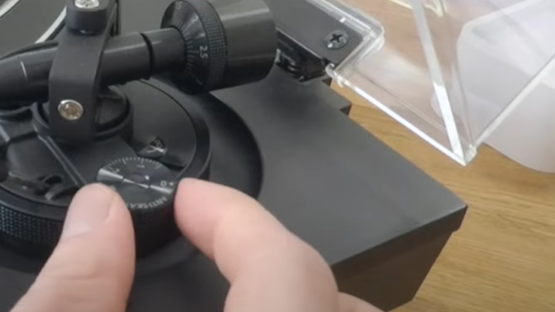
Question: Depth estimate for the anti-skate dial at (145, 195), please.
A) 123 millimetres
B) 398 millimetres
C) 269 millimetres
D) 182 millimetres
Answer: B

